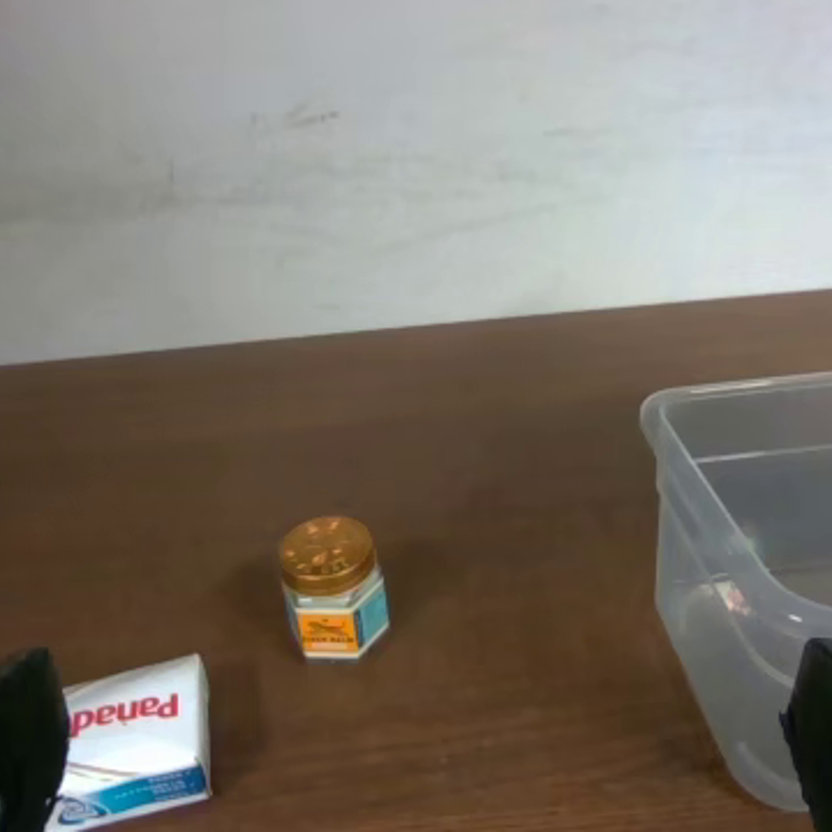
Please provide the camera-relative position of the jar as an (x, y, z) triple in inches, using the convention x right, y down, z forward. (-1.7, 2.1, 11.8)
